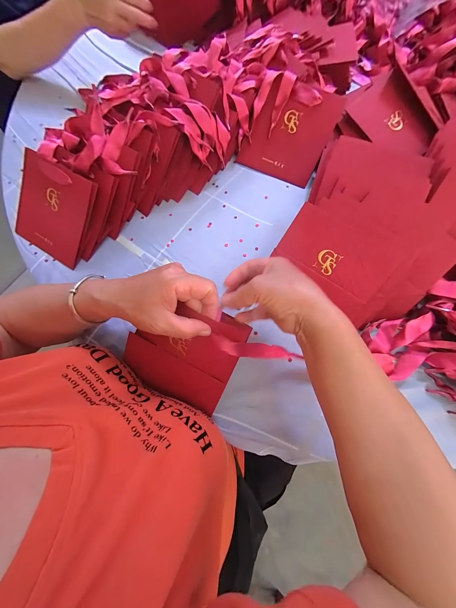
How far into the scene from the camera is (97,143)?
1.056 ft

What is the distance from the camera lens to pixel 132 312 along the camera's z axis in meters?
0.219

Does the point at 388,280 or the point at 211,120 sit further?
the point at 211,120

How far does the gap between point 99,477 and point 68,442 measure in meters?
0.039

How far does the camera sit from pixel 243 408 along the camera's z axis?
0.296m

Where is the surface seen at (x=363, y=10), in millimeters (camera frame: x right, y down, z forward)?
(326, -706, 547)

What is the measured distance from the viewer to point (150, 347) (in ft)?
0.940

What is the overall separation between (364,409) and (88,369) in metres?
0.264

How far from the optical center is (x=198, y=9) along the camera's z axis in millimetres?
489

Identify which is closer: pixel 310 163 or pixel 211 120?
pixel 211 120

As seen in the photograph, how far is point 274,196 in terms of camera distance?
16.06 inches

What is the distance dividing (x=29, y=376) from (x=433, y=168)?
0.559 m

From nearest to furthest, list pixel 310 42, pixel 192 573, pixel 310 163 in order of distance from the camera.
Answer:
pixel 192 573, pixel 310 163, pixel 310 42

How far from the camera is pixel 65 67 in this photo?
1.778 feet

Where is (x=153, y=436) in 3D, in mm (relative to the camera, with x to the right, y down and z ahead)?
(-71, 126, 216)

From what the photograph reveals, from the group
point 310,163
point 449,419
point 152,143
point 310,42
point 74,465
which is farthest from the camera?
point 310,42

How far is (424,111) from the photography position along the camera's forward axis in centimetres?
36.6

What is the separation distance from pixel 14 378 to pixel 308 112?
543mm

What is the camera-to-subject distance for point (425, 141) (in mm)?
368

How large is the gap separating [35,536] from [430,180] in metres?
0.537

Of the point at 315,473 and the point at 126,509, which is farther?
the point at 315,473

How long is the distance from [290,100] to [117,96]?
276 millimetres

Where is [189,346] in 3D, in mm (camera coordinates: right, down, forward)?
(-45, 50, 265)
